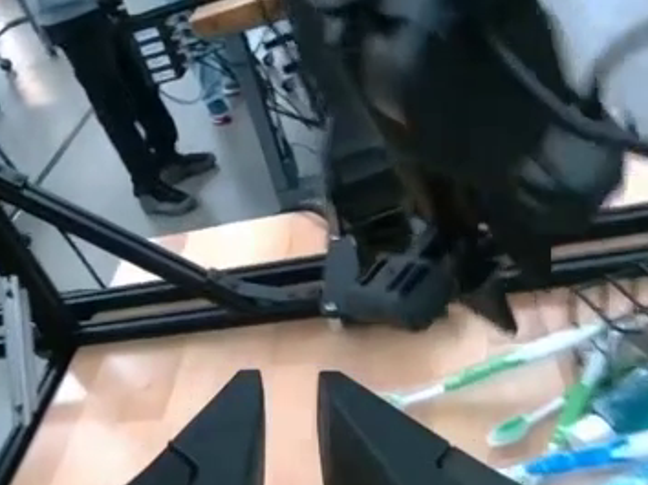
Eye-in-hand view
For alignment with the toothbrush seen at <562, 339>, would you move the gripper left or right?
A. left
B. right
B.
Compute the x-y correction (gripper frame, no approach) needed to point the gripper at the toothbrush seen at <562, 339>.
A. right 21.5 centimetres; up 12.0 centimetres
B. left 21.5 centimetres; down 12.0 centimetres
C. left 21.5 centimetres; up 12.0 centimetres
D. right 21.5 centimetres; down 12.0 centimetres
D.
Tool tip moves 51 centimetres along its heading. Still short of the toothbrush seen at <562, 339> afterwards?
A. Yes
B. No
B.
